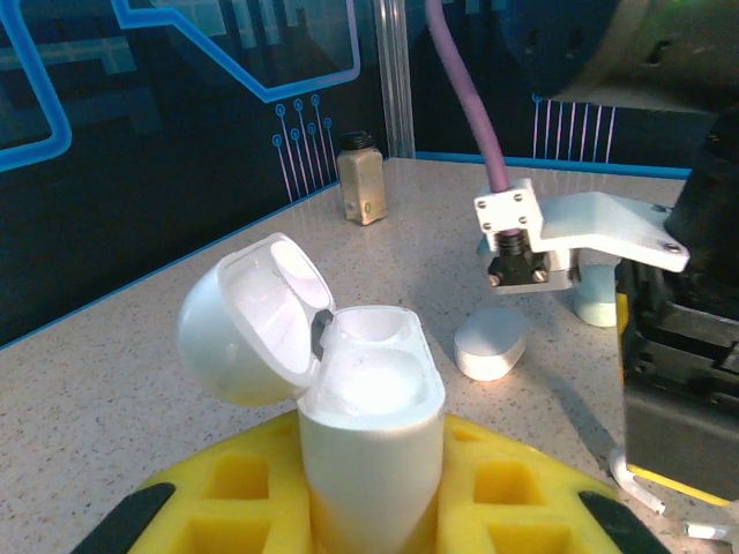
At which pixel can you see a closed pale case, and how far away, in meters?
(491, 344), 0.290 meters

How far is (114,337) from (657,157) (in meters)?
0.712

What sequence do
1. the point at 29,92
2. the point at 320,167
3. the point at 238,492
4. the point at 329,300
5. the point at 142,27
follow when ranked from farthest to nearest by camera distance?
the point at 320,167
the point at 142,27
the point at 29,92
the point at 329,300
the point at 238,492

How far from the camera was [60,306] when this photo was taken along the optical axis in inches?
18.66

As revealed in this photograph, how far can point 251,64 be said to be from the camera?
59.7 centimetres

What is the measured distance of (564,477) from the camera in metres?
0.063

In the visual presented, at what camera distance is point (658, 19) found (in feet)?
0.325

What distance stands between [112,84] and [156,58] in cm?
6.1

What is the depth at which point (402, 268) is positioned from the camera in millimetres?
447

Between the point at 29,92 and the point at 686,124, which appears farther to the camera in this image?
the point at 686,124

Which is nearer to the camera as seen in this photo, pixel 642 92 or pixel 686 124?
pixel 642 92

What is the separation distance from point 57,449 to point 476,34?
746 mm

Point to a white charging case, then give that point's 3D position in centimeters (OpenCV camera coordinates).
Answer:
[371, 405], at (0.0, 1.8, 6.1)

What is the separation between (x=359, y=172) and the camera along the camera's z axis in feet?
1.697

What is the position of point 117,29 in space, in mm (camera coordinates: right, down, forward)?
(-264, -258, 465)

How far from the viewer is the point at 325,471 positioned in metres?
0.059

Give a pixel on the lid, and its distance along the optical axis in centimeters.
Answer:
(249, 323), 5.7 centimeters

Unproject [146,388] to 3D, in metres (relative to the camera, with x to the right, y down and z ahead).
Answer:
(-0.167, 0.084, 0.334)

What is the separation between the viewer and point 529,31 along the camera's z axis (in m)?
0.140

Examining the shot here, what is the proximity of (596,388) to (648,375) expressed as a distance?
135mm
